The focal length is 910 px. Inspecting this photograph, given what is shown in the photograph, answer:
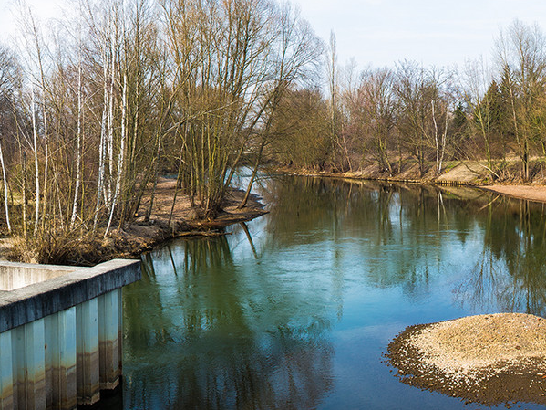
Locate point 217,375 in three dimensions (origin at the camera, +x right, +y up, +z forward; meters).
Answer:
(-0.74, -2.73, 15.76)

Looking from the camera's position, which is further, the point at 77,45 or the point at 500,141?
the point at 500,141

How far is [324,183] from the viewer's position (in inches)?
2462

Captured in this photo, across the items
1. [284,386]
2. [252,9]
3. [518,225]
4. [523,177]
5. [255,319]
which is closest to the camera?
[284,386]

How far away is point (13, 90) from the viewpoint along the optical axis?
31.8 meters

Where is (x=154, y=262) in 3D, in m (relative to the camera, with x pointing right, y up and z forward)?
(-3.17, -1.57, 28.19)

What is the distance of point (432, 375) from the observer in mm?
14342

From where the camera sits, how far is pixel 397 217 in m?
39.2

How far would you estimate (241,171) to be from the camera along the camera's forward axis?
64.9 meters

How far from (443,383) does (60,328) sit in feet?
18.1

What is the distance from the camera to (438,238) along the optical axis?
32.0 metres

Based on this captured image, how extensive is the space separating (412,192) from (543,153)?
8.63m

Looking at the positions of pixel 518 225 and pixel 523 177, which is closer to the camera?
pixel 518 225

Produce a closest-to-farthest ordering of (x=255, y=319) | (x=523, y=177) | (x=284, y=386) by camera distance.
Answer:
(x=284, y=386), (x=255, y=319), (x=523, y=177)

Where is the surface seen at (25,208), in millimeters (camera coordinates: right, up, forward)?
(-6634, 35, 27596)

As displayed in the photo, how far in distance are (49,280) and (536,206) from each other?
3332 cm

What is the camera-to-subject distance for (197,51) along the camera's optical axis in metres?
40.0

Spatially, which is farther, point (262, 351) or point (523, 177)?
point (523, 177)

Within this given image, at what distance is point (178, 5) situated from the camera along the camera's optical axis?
39040 mm

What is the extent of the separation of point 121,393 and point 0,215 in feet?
52.9

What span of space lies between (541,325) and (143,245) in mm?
16821

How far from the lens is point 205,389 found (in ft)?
49.4

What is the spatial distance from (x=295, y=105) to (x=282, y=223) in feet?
70.3
